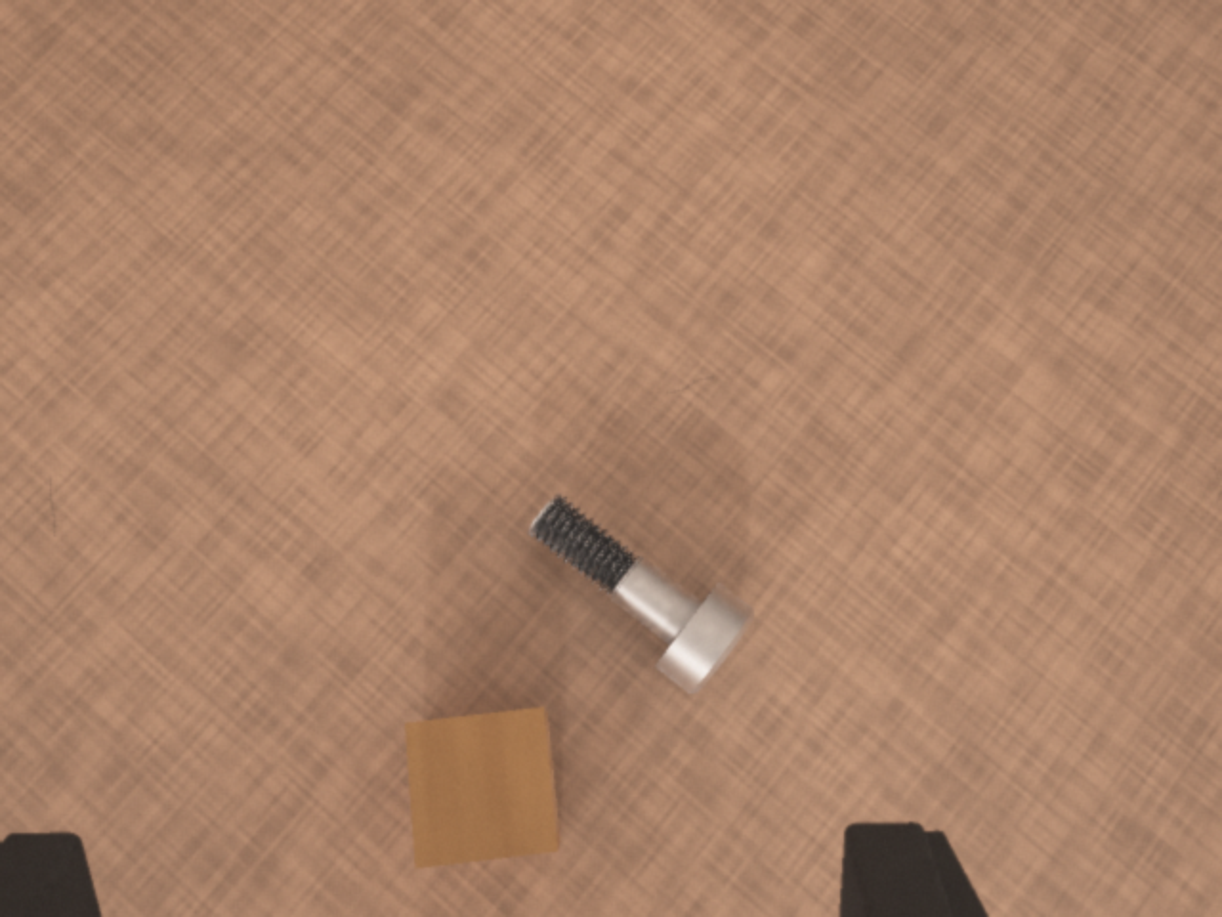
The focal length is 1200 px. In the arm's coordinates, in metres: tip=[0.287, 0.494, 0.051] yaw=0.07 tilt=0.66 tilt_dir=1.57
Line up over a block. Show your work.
Block: at (482, 788)
Spot straight below the gripper: (509, 855)
Gap right in the picture ≈ -0.004 m
Gap up in the picture ≈ 0.010 m
Picture right, in the arm's axes = (cos(yaw), sin(yaw)) = (cos(0.07), sin(0.07)) = (0.998, 0.070)
Picture up, in the arm's axes = (-sin(yaw), cos(yaw)) = (-0.070, 0.998)
Move = gap right × picture right + gap up × picture up = -0.004 × (0.998, 0.070) + 0.010 × (-0.070, 0.998) = (-0.005, 0.010) m
Goal = tip + move = (0.287, 0.494) + (-0.005, 0.010) = (0.282, 0.504) m
Distance to move = √((-0.005)² + 0.010²) = 0.011 m
Lined up to begin with (within 0.02 m)? 0.011 < 0.02, so yes
